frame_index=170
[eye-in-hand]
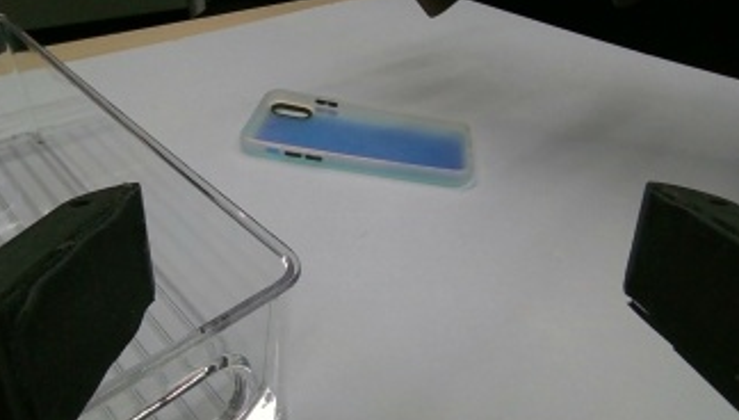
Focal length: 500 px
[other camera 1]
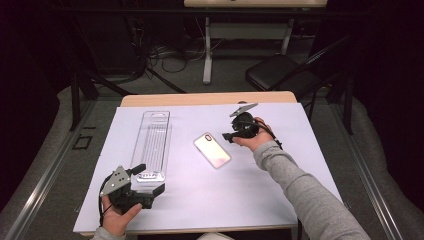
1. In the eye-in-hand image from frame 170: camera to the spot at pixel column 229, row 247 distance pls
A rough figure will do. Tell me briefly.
6 inches.
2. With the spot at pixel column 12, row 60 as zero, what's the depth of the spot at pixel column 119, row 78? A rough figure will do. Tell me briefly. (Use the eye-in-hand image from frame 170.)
Just about 4 inches.
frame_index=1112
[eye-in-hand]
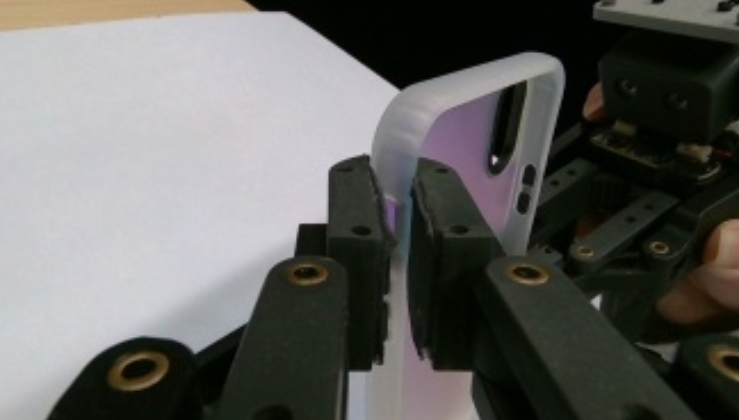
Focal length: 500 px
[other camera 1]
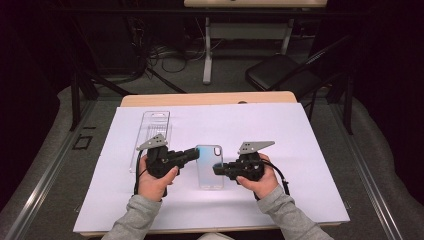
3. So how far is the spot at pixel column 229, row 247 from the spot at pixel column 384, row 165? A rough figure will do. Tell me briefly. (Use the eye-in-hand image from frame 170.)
About 6 inches apart.
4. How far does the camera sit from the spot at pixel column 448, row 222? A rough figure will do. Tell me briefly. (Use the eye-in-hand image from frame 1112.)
Roughly 3 inches from the viewpoint.
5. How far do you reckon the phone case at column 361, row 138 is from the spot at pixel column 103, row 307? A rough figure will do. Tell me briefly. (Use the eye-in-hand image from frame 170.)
Roughly 11 inches.
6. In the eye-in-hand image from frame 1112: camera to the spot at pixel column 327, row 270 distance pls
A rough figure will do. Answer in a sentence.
I'd estimate 3 inches.
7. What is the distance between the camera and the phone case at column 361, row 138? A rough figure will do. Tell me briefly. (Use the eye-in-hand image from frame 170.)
Roughly 13 inches.
